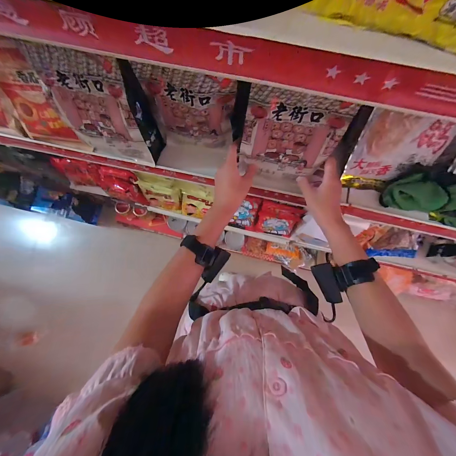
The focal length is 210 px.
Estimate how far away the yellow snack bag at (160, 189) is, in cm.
75.0
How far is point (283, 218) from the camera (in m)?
0.693
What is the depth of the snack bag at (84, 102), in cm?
39.8
